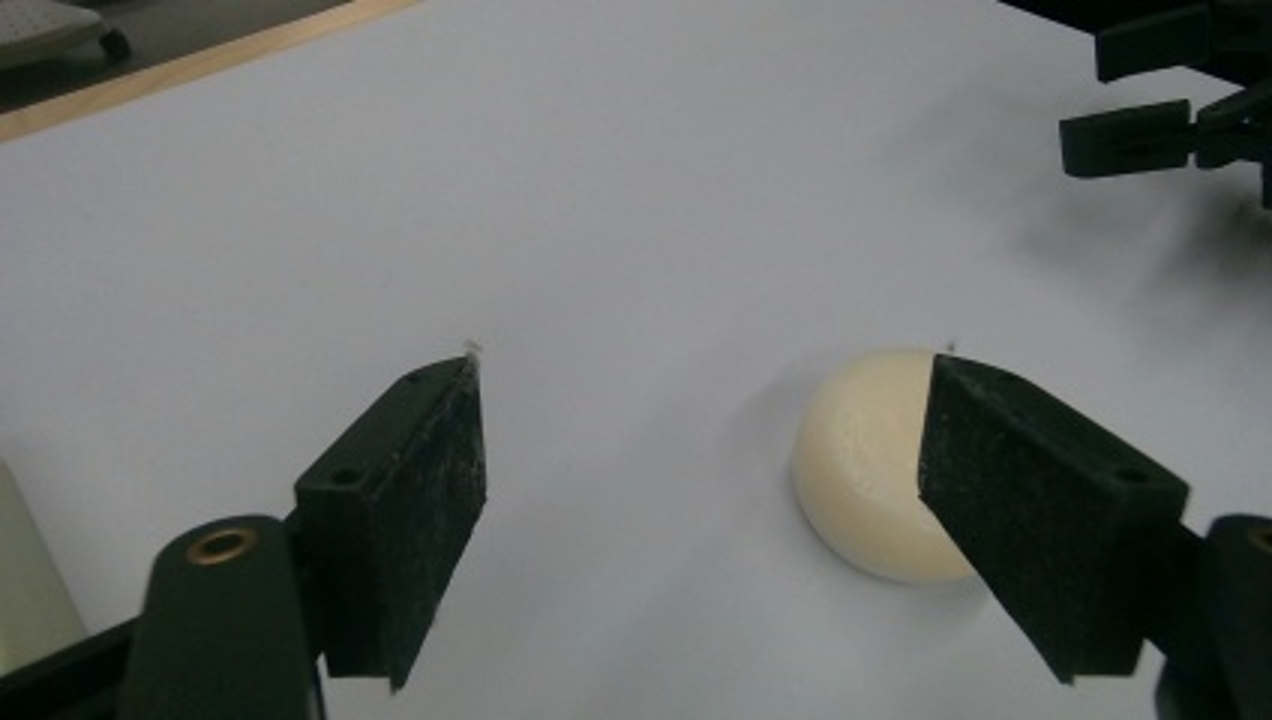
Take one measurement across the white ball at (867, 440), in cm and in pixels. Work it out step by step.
Physical size ~ 5.8 cm
Endpoints: (852, 365), (894, 577)
Apparent size = sqrt((894 - 852)**2 + (577 - 365)**2) = 216 px
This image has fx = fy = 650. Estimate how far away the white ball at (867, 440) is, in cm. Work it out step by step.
Depth = focal length * physical size / apparent size = 650 * 5.8 / 216 = 17.5 cm
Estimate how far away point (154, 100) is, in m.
0.327
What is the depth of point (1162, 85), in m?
0.349
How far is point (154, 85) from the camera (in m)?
0.339
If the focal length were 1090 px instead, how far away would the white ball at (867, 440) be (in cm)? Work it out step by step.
Depth = focal length * physical size / apparent size = 1090 * 5.8 / 216 = 29.3 cm
